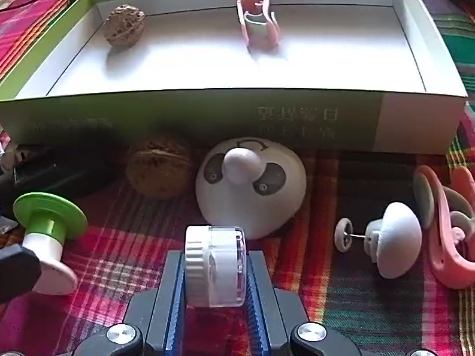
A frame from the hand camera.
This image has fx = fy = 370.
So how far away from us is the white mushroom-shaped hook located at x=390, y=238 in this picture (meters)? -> 0.107 meters.
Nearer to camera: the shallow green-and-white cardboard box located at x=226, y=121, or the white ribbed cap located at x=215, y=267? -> The white ribbed cap.
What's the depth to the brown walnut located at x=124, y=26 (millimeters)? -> 236 millimeters.
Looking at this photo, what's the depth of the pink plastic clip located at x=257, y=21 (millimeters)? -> 219 millimeters.
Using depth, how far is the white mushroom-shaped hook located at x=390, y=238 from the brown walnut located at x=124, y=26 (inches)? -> 8.4 inches.
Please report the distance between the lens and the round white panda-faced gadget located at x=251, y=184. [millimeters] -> 134 millimeters.
